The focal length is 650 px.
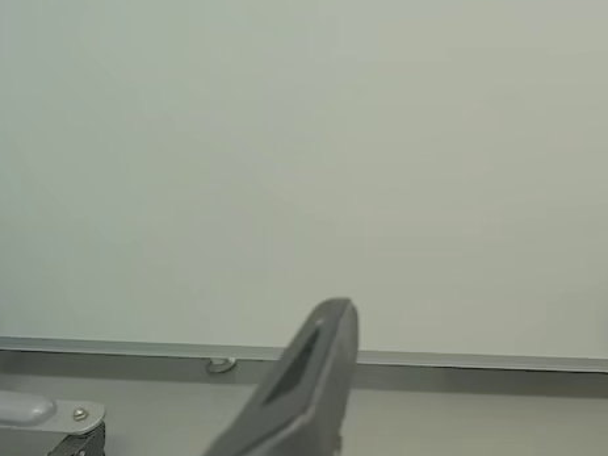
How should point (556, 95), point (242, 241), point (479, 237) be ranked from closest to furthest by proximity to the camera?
point (556, 95) < point (479, 237) < point (242, 241)

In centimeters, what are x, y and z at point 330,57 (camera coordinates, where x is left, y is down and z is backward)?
(-2.7, -16.0, -62.7)

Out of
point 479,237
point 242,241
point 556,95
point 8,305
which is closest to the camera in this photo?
point 556,95

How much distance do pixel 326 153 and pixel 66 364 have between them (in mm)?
540

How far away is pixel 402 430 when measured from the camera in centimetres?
75.7

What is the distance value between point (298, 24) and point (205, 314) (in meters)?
0.368

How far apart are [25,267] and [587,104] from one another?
668 millimetres

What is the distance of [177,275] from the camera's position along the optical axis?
2.616ft

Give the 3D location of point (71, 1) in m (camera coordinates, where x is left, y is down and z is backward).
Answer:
(0.210, -0.210, -0.673)

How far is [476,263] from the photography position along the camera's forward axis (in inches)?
26.90

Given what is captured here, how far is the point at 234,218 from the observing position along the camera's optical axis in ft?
2.426

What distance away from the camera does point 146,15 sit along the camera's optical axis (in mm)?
659

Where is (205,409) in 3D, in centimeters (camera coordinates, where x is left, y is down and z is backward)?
(12.1, 23.2, -85.5)

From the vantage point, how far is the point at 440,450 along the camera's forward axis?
71.8cm

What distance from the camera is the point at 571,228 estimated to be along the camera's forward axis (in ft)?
2.075

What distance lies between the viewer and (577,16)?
0.543m

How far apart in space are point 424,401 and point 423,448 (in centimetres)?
7.9

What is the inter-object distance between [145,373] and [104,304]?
144mm

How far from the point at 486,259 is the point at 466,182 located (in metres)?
0.093

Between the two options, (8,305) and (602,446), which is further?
(8,305)

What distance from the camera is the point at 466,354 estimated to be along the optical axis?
2.435 feet

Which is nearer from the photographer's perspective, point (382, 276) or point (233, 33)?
point (233, 33)
